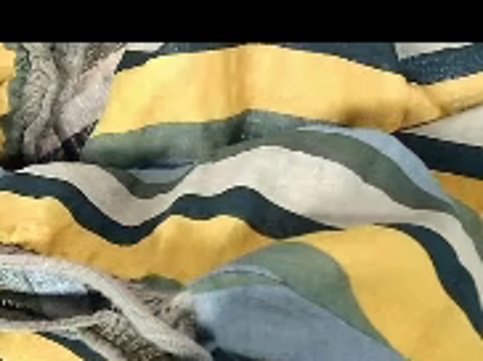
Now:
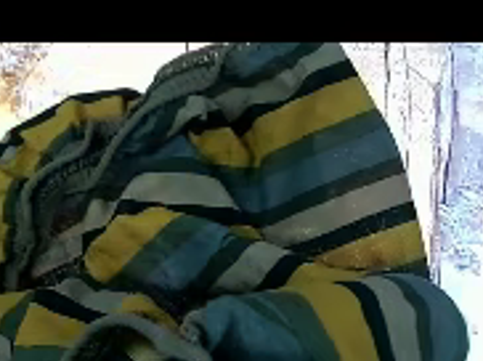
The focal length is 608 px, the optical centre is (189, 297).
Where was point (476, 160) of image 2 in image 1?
out of view
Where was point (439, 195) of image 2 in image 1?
out of view
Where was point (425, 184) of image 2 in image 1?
out of view
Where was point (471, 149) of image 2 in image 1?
out of view
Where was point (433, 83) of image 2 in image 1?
out of view
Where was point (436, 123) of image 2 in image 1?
out of view
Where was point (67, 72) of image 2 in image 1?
out of view
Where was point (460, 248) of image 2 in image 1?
out of view
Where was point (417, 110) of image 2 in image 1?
out of view
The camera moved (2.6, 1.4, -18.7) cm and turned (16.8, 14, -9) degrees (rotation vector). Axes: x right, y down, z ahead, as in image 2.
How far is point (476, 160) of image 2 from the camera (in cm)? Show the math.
In image 1: out of view, so can't triangulate
Depth by eye: about 50.8 cm
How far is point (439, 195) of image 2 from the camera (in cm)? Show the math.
In image 1: out of view, so can't triangulate
Depth by eye: about 50.7 cm
